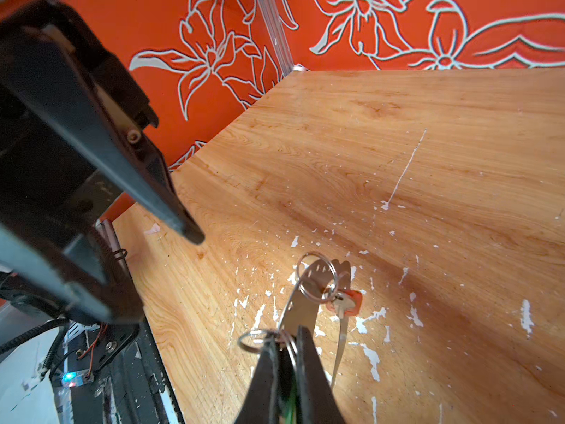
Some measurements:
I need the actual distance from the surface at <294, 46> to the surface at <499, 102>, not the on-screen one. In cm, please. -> Roughly 62.2 centimeters in a straight line.
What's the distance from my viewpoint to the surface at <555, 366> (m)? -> Close to 0.185 meters.
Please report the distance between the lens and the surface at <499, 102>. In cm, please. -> Looks like 37.5 centimeters.
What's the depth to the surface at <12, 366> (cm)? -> Around 42.9 centimeters.
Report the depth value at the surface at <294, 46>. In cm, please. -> The surface at <294, 46> sits about 78.2 centimeters away.
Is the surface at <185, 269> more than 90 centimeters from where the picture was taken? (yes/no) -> no
